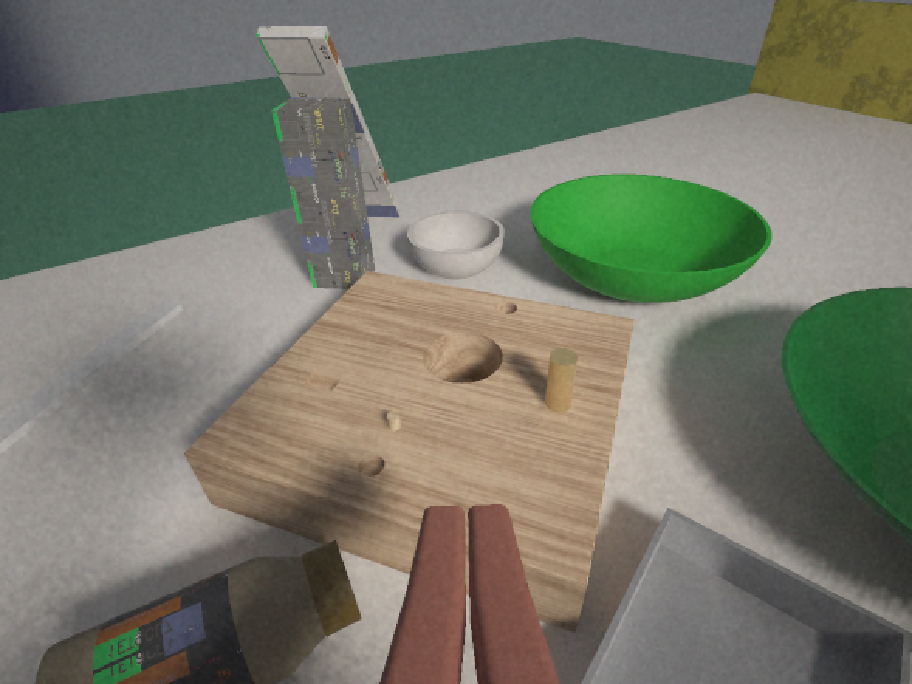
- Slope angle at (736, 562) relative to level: 90°
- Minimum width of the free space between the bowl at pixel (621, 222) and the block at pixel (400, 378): 1.4 inches
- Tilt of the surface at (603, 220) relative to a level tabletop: 44°
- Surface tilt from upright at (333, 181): 0°
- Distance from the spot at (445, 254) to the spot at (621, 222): 6.7 inches
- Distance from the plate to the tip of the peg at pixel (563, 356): 1.1 inches
